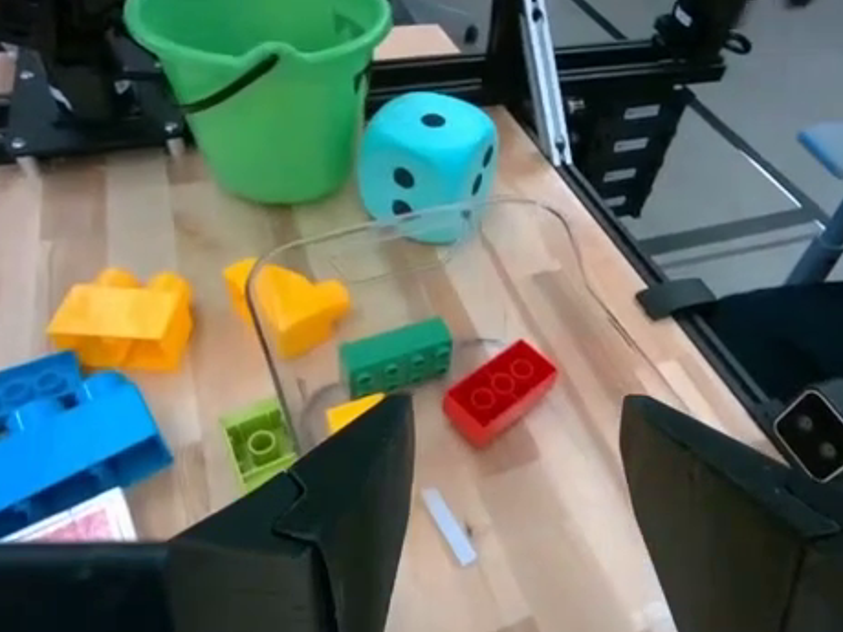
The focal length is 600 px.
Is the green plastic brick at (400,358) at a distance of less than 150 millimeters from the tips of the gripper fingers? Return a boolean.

False

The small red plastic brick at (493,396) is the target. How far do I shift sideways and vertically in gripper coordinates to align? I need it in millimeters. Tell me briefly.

It's 2 millimeters right and 100 millimeters down.

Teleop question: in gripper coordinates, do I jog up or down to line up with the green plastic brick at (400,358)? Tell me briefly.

The gripper should go down.

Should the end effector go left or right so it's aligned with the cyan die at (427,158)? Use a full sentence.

In the photo, the cyan die at (427,158) is found to the left of the gripper.

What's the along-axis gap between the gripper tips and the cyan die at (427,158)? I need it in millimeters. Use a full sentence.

To be level with the cyan die at (427,158), the gripper must still advance 311 millimeters.

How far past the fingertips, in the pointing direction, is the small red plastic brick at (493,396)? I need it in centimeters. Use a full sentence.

The approach-axis offset between the TCP and the small red plastic brick at (493,396) is 20.5 centimeters.

